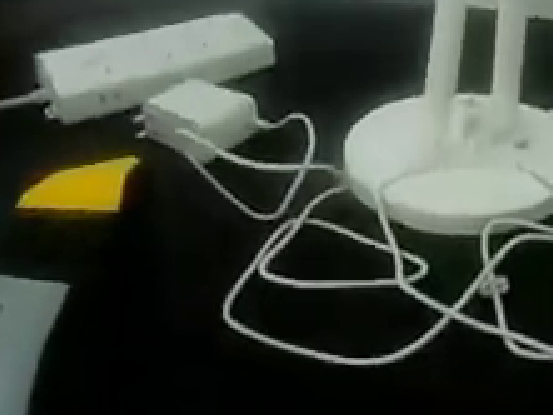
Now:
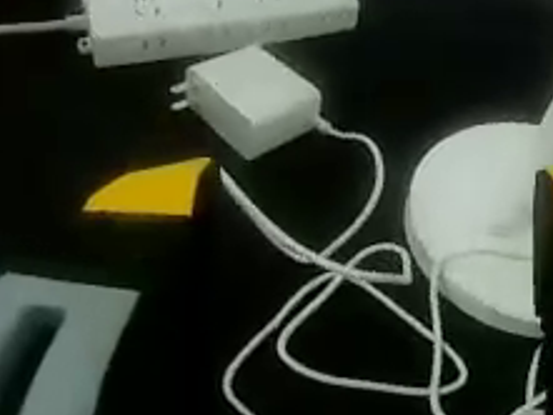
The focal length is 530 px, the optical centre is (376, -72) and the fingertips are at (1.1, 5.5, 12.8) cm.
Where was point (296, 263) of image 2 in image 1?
[259, 220]
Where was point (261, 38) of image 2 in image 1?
[200, 77]
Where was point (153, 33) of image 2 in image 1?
[108, 88]
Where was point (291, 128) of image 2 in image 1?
[234, 131]
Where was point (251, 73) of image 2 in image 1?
[193, 95]
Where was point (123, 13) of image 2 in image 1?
[80, 77]
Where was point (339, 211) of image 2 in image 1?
[288, 178]
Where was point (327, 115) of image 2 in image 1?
[263, 115]
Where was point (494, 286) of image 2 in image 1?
[429, 197]
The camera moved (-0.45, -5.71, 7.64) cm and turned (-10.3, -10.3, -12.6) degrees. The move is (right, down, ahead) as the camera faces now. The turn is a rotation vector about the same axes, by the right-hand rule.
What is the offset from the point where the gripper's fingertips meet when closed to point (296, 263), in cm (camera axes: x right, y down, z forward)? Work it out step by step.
In image 1: (259, 220)
Lens distortion: too large to triangulate
Depth by eye ≈ 20.6 cm
Right of the camera ≈ -3.7 cm
Down from the camera ≈ 15.4 cm
Offset = (right, down, depth) - fingertips = (-3.7, 15.4, 20.6) - (1.1, 5.5, 12.8) = (-4.8, 9.9, 7.8) cm
Would closing now pinch that exact spot? no
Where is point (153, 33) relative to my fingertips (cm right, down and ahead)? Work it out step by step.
In image 1: (108, 88)
Lens distortion: significant, but it mostly cancels in the depth
With the camera's turn undone = (108, 88) rotated by (10.3, 10.3, 12.6) degrees = (208, -64)
Parallax in y = -64 - 33 = -97 px
Pixels from centre = -64 - (-72) = 8 px
Depth = (focal length × move down - pixels from centre × move ahead) / parallax = (530 × (-5.71) - 8 × 7.64) / (-97) = (-3026.3 - 61.12) / (-97) = -3087.42 / (-97) = 31.8 cm
Right of the camera ≈ -14.5 cm
Down from the camera ≈ 6.9 cm
Offset = (right, down, depth) - fingertips = (-14.5, 6.9, 31.8) - (1.1, 5.5, 12.8) = (-15.6, 1.4, 19.0) cm
Would closing now pinch that exact spot? no
